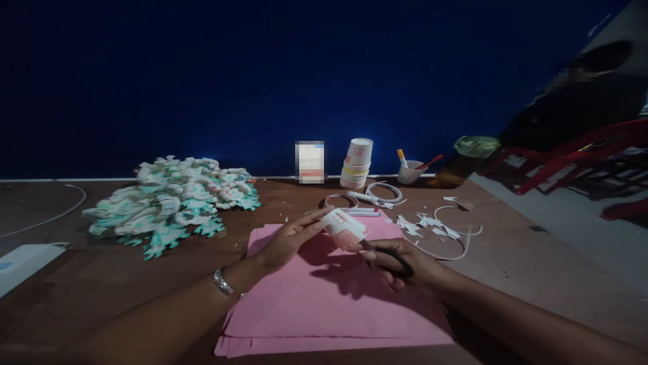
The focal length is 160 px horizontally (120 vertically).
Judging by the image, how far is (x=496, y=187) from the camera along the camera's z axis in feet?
4.957

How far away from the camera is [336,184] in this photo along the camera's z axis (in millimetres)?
494

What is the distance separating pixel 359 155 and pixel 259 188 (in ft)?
0.998

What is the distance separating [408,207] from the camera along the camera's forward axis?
16.05 inches

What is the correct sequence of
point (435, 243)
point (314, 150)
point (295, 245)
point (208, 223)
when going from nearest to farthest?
point (295, 245), point (435, 243), point (208, 223), point (314, 150)

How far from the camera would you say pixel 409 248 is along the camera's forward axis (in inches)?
9.31

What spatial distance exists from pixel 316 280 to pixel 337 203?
21.4 centimetres

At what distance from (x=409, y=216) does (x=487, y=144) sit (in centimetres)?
27.6

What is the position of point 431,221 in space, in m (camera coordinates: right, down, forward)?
(0.258, 0.114, 0.369)

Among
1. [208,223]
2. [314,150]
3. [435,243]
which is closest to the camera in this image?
[435,243]

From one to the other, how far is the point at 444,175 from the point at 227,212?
613mm

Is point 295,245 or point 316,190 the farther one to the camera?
point 316,190

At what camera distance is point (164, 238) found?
0.317 meters

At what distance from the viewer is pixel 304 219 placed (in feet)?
0.891

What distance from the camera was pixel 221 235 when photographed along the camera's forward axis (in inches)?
13.45

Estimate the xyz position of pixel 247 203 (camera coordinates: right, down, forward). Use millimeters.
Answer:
(-179, 67, 411)

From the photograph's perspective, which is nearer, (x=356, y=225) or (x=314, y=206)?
(x=356, y=225)

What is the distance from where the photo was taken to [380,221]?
1.210ft

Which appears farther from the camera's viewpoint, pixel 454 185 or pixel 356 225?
pixel 454 185

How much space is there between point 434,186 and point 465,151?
146 mm

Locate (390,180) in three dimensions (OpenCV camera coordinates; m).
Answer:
(0.230, -0.017, 0.515)

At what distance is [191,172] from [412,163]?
601mm

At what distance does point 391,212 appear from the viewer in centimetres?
39.5
